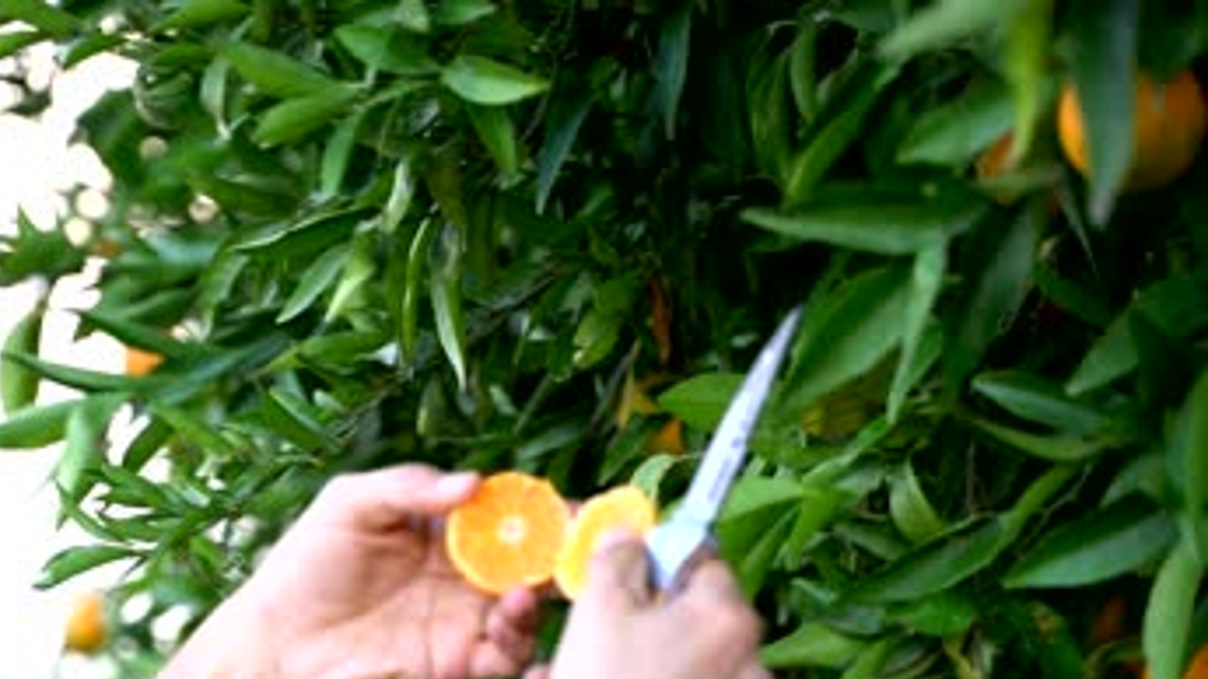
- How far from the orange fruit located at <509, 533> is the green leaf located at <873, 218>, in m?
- 0.36 m
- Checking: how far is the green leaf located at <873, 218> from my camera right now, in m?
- 1.73 m
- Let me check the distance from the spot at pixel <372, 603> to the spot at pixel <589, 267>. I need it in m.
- 0.23 m
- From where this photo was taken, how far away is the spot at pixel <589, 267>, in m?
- 2.19 m
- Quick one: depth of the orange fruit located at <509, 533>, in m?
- 2.04 m
